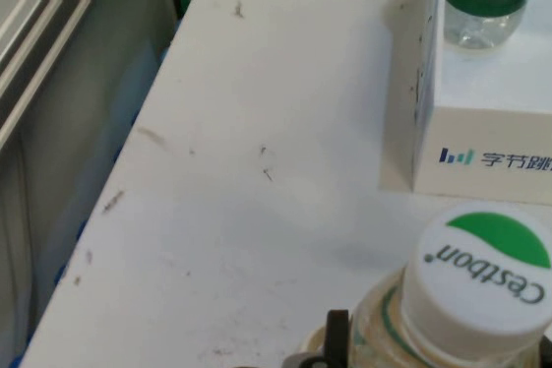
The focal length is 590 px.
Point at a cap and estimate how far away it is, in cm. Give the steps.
Position in the image: (486, 282)
Edges: (440, 347), (528, 216)
Span in the image = √((528 − 440)² + (347 − 216)²) = 158 px
Real span ≈ 3.8 cm
Depth = focal length × real span ÷ span in the image = 590 × 3.8 ÷ 158 = 14.2 cm
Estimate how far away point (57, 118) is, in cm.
69.0
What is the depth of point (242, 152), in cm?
39.3
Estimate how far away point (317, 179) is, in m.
0.38
